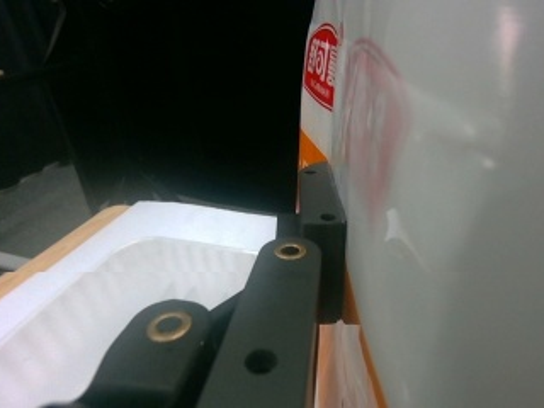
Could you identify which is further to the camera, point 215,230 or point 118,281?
point 215,230

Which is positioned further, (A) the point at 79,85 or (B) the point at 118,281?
(A) the point at 79,85

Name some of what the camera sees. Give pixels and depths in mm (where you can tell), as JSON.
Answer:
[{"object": "pouch", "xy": [498, 211]}, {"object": "container", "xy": [118, 288], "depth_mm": 316}]

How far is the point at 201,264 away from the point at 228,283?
1.07 inches

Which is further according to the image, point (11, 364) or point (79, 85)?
point (79, 85)

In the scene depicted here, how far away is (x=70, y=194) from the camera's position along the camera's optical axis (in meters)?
2.07

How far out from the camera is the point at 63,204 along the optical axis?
6.481ft

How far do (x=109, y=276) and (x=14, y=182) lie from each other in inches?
90.63

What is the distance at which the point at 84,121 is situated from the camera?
129.0cm

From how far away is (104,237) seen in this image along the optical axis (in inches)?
19.62

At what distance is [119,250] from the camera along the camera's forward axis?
0.31 m

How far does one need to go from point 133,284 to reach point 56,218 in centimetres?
178.9

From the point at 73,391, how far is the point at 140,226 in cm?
23.6

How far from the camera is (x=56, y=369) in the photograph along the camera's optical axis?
0.31 m

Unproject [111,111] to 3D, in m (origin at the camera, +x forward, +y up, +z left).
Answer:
(1.244, 0.300, 0.515)

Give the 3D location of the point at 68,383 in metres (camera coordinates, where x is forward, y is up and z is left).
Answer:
(0.310, -0.143, 0.161)

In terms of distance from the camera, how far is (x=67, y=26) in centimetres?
119.4

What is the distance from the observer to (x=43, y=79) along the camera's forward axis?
1199mm
